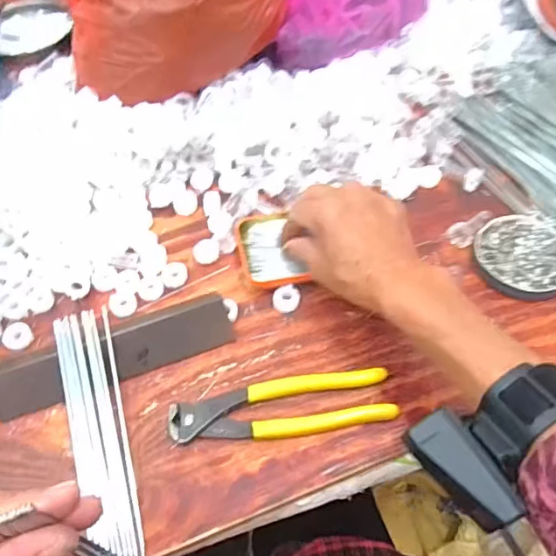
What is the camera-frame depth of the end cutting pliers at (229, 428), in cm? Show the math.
Edges: (172, 439), (396, 406)
True span across the view ≈ 17.1 cm
Apparent span = sqrt((396 - 172)^2 + (439 - 406)^2) = 226 px
Focal length ≈ 520 px
Depth = focal length * true span / apparent span = 520 * 17.1 / 226 = 39.3 cm
